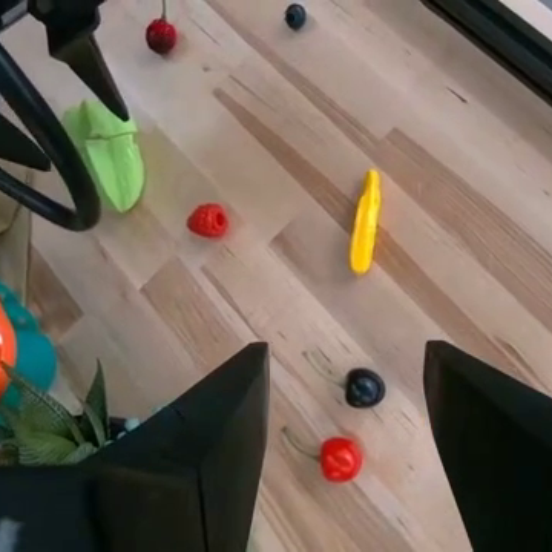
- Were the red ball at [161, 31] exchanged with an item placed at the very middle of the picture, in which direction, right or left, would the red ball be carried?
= right
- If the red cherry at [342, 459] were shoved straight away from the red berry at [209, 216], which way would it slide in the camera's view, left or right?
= right
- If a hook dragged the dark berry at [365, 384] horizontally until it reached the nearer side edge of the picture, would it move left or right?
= right
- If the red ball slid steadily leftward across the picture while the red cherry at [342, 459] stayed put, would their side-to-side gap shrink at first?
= no
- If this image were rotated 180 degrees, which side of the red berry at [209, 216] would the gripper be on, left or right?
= left
